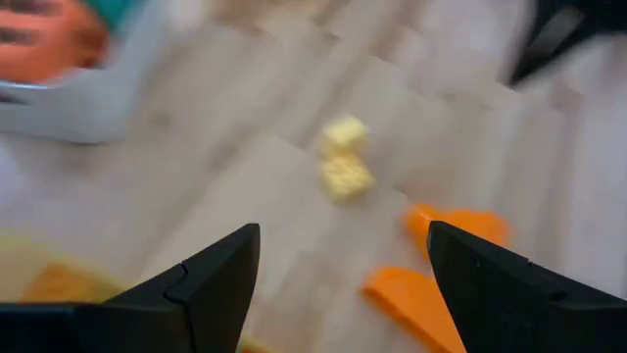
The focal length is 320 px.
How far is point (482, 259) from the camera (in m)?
0.077
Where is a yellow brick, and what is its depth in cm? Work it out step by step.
Position in the image: (347, 131)
Edge pixels: (324, 137), (367, 132)
Span in pixels = √((367 − 324)² + (137 − 132)²) = 43 px
Physical span ≈ 3.8 cm
Depth = focal length × physical span / span in pixels = 320 × 3.8 / 43 = 28.3 cm
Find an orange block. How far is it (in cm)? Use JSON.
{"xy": [482, 224], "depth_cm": 24.6}
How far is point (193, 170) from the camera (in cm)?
27.6
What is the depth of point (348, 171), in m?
0.271
